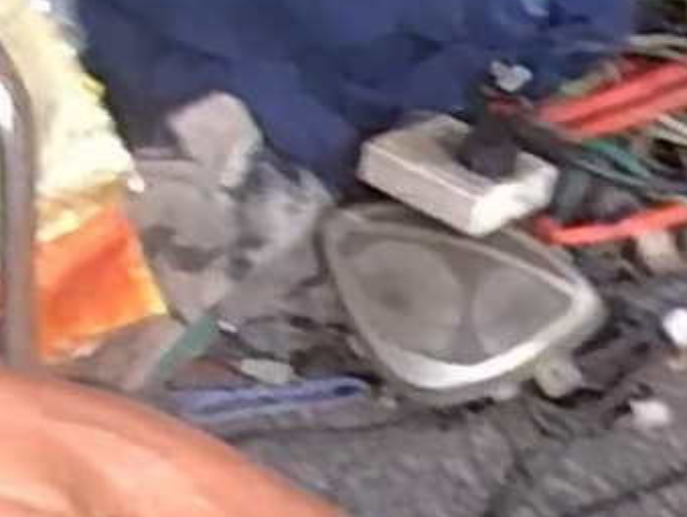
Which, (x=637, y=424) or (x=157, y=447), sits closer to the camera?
(x=157, y=447)

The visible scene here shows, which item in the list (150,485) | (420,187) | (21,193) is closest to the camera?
(150,485)

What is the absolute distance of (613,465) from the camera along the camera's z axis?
946 mm

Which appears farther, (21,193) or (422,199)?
(422,199)

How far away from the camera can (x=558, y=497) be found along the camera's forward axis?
0.933m

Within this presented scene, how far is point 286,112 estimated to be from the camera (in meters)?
0.997

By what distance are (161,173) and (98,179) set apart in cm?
4.5

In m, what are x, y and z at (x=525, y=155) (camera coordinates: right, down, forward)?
(0.111, -0.063, 0.958)

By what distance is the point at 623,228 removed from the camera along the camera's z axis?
983mm

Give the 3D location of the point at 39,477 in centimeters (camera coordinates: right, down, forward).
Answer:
(-7.4, 5.3, 38.4)

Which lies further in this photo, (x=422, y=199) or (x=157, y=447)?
(x=422, y=199)

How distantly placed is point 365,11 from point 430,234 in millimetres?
160

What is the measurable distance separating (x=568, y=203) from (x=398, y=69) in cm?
13.9

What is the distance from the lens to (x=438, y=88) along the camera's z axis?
1009mm

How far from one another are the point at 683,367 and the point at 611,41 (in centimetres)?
21.5

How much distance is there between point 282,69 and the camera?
1.001 m

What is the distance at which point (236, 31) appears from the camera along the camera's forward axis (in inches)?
39.27

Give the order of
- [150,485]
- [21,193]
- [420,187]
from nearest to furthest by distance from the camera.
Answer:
[150,485] < [21,193] < [420,187]

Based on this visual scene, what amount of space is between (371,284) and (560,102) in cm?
17.5

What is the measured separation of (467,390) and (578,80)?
0.217 metres

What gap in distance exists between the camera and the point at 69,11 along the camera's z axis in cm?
100.1

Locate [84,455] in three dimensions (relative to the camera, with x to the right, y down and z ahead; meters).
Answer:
(-0.062, 0.047, 0.381)

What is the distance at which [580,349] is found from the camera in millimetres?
952
